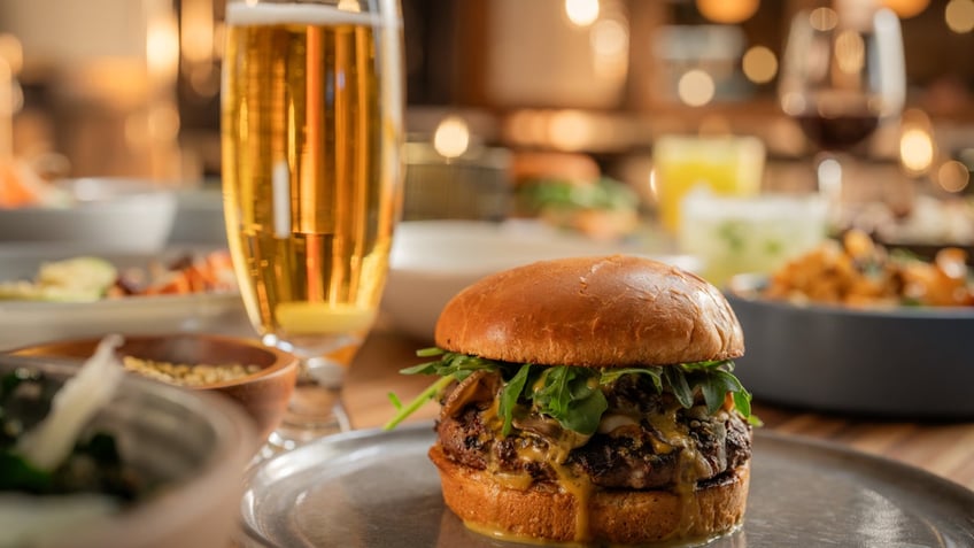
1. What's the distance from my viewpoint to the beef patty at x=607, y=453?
59.7 cm.
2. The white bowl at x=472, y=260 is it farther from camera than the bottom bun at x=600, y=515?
Yes.
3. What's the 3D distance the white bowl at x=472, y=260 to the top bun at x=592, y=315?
41.0 cm.
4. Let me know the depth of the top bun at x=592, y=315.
58.8 cm.
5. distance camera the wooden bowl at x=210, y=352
64.2 cm.
